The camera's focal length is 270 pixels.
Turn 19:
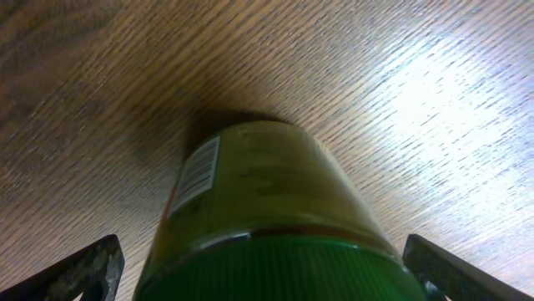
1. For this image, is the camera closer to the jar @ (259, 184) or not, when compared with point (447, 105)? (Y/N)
Y
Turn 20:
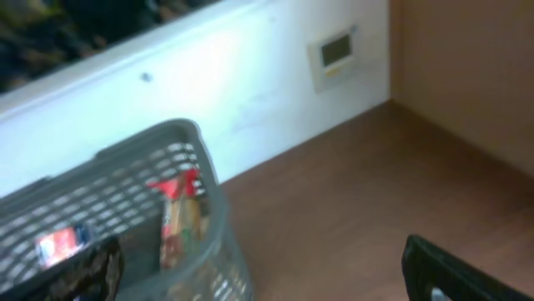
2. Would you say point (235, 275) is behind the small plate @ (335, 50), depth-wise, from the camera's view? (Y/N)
N
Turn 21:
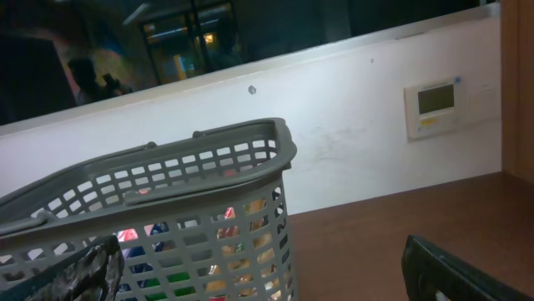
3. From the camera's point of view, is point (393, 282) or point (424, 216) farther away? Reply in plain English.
Between point (424, 216) and point (393, 282), the more distant from the lens is point (424, 216).
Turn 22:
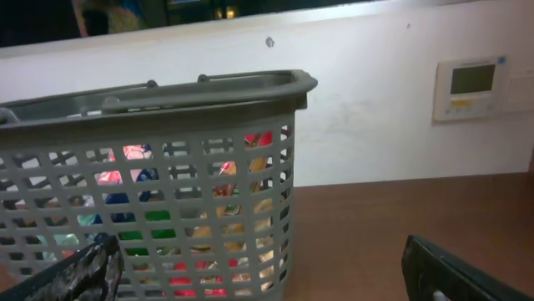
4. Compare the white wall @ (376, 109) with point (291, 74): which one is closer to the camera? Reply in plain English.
Checking the white wall @ (376, 109) against point (291, 74), the one with less depth is point (291, 74).
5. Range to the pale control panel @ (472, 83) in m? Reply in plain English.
Along the camera's viewing axis, the pale control panel @ (472, 83) is 0.554 m out.
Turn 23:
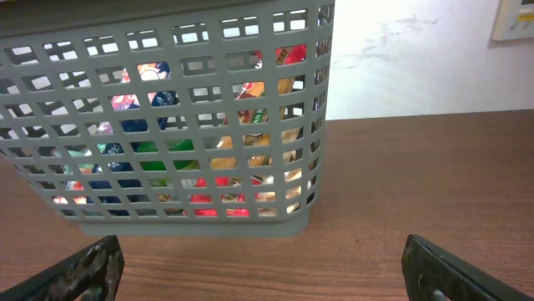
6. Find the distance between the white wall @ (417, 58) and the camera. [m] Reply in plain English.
The white wall @ (417, 58) sits 0.527 m from the camera.
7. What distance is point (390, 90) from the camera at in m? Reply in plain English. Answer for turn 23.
From the lens, point (390, 90) is about 0.565 m away.
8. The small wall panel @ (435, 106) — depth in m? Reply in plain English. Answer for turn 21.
From where the picture was taken, the small wall panel @ (435, 106) is about 0.624 m away.
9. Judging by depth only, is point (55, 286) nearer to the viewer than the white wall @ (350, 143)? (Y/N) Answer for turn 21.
Y
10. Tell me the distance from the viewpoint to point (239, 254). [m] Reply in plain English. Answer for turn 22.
The scene depth at point (239, 254) is 0.297 m.
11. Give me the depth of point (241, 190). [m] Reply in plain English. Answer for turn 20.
The camera sees point (241, 190) at a depth of 0.696 m.
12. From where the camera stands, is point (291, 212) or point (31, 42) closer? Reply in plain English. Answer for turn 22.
Of point (291, 212) and point (31, 42), the lower depth value goes to point (291, 212).
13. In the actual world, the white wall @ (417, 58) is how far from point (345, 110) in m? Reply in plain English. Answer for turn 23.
The white wall @ (417, 58) and point (345, 110) are 0.167 m apart.
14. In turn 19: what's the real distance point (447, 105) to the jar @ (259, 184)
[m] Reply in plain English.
distance from point (447, 105) to the jar @ (259, 184) is roughly 0.090 m
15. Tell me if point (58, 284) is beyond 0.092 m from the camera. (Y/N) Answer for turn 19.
N
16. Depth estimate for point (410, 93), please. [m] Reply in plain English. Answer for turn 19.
Point (410, 93) is at a depth of 0.103 m.
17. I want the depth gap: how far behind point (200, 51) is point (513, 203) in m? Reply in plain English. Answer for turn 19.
How much farther point (513, 203) is than point (200, 51) from the camera: 0.043 m.
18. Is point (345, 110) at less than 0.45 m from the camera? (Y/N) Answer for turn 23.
N
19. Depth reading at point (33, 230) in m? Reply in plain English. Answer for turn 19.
The estimated depth of point (33, 230) from the camera is 0.117 m.
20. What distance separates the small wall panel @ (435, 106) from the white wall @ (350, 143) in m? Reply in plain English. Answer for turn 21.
The vector from the small wall panel @ (435, 106) to the white wall @ (350, 143) has a length of 0.208 m.
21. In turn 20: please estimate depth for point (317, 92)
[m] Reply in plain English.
Seen from the camera, point (317, 92) lies at a depth of 0.691 m.
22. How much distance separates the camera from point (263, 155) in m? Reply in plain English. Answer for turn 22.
The scene depth at point (263, 155) is 0.248 m.
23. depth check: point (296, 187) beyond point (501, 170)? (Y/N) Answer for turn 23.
N
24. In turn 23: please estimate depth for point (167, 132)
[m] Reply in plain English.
The picture puts point (167, 132) at a depth of 0.234 m.
